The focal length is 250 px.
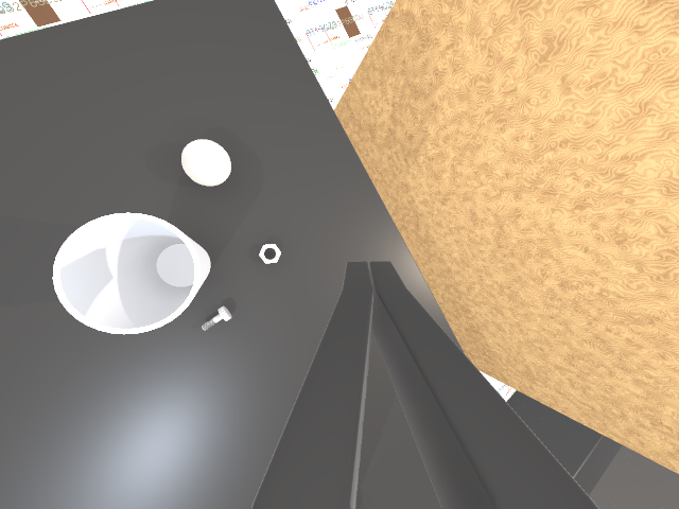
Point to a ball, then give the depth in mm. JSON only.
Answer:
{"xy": [206, 162], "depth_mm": 209}

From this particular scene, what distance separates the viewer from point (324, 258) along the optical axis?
28.3 centimetres

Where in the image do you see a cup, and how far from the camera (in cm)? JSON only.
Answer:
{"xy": [128, 273], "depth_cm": 18.6}

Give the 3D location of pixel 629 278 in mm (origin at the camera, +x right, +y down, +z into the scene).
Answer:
(451, 37, 389)

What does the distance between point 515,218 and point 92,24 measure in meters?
0.634

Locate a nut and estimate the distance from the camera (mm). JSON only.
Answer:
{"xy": [276, 257], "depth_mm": 256}

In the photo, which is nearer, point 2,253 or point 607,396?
point 2,253

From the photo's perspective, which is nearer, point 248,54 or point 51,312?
point 51,312

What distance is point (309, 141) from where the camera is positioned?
0.910 ft

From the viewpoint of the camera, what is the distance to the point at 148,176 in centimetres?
22.9

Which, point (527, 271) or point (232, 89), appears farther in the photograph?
point (527, 271)

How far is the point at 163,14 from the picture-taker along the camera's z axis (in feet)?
0.763

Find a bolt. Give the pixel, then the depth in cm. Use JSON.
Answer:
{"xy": [218, 318], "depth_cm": 23.9}

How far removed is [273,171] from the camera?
0.265 m

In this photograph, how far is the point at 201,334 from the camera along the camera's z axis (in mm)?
243

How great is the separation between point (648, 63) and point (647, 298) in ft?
1.078

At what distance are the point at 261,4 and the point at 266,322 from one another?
33.2 cm

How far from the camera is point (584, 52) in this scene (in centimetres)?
30.1

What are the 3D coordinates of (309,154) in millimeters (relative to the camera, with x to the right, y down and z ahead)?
(-34, -111, 277)

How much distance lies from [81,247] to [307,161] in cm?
20.1

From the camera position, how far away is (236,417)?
0.254m
